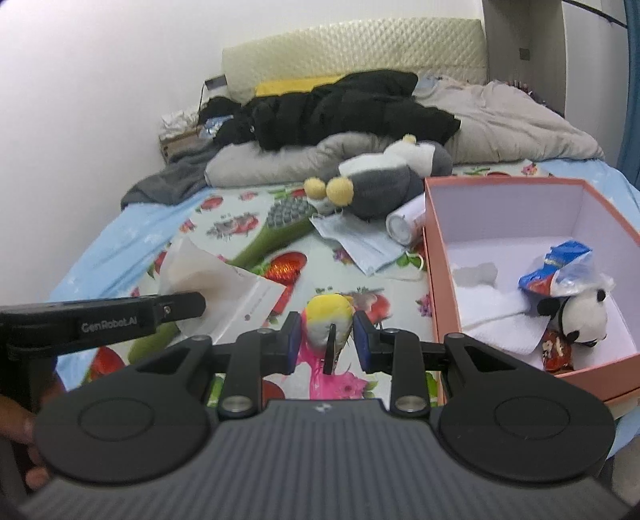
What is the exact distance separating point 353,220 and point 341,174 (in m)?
0.09

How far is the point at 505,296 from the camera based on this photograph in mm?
352

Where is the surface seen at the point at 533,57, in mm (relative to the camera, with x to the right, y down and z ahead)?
(1499, -1374, 1391)

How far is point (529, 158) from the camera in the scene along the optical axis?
0.67 metres

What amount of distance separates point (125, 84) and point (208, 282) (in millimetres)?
1866

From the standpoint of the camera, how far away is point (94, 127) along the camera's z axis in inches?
45.46

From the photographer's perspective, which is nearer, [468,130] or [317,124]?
[468,130]

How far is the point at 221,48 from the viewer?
1.72m

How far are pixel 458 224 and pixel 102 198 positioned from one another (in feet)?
5.50

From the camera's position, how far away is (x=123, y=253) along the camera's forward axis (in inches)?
25.43

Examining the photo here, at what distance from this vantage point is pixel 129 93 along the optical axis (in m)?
1.34

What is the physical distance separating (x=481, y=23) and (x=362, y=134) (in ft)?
5.68

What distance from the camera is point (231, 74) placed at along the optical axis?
1.79 m

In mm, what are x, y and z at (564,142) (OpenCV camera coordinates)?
(737, -327, 645)

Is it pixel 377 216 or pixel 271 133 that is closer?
pixel 377 216

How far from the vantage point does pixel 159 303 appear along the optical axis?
5.68 inches

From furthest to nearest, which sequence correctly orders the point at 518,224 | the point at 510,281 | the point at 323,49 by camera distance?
the point at 323,49 → the point at 518,224 → the point at 510,281

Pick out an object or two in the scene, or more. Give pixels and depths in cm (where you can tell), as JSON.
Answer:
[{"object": "blue snack bag", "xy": [560, 260]}, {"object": "white can", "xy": [404, 226], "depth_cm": 47.9}, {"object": "orange box", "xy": [432, 280]}, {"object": "blue face mask", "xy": [360, 244], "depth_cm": 50.0}, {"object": "small panda plush", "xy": [580, 320]}]
